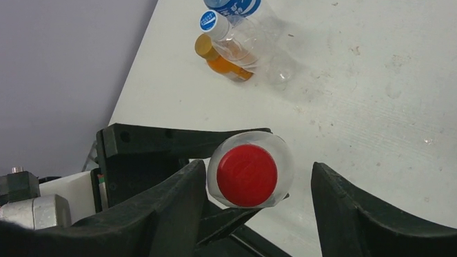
If the fingers spread to 0.07m, is the blue-and-white bottle cap at (215, 25) narrow enough for them? Return JSON. Answer: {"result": true}
Is the 0.016m opening of the gripper wide enough for the red cap at (247, 169)? Return JSON. Answer: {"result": false}
Relative to the gold cap at (201, 44), is the red cap at (247, 169) closer to or farther from the camera? Return JSON. Answer: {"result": "closer"}
Is the small orange bottle supposed to come closer to the camera or go farther from the camera to get to the red cap at (247, 169)? Return JSON. Answer: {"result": "closer"}
depth relative to the camera, the red cap at (247, 169) vs the blue-and-white bottle cap at (215, 25): farther or closer? Return JSON. Answer: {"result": "closer"}
Is the blue-and-white bottle cap at (215, 25) down or up from the red cap at (247, 169) as it appears in the image? Return JSON. Answer: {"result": "up"}
The red cap at (247, 169) is the goal: which vertical direction on screen gets the gold cap at (201, 44) there? Return JSON. Answer: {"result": "down"}
